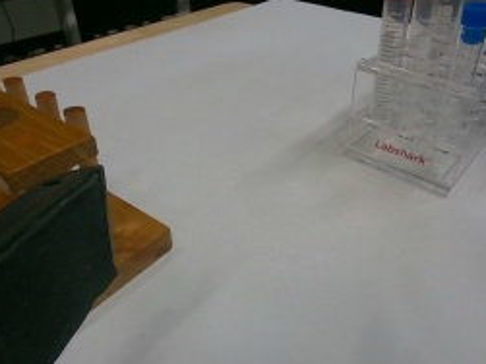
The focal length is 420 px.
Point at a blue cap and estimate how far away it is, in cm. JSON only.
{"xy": [477, 10], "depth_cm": 22.3}
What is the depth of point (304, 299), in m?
0.207
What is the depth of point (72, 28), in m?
1.698
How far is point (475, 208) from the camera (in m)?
0.269
